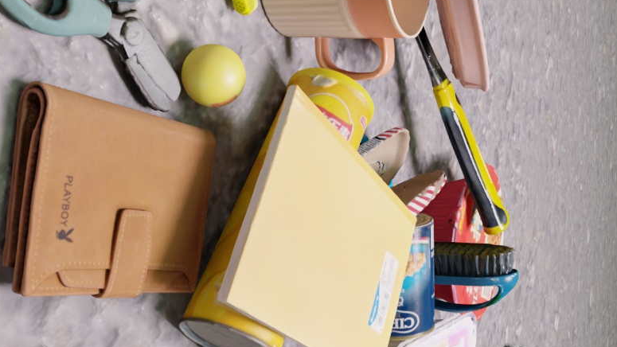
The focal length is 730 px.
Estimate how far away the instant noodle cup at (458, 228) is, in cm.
88.8
